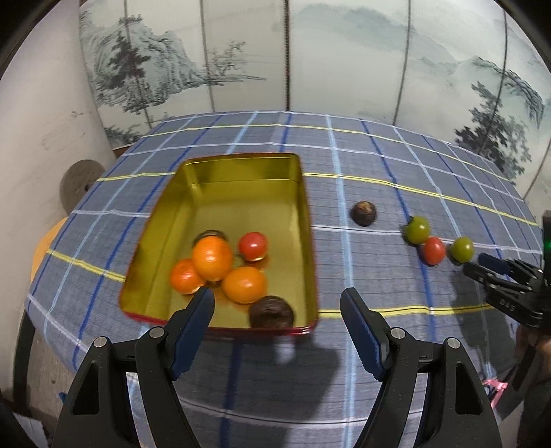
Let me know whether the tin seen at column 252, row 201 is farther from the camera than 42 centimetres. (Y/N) N
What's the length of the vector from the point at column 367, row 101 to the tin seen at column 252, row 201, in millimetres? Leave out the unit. 821
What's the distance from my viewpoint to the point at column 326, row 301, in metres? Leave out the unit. 0.200
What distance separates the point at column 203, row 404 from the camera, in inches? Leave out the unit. 5.2
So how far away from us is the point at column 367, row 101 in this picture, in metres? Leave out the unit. 0.738
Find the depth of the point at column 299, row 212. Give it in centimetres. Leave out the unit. 27.5
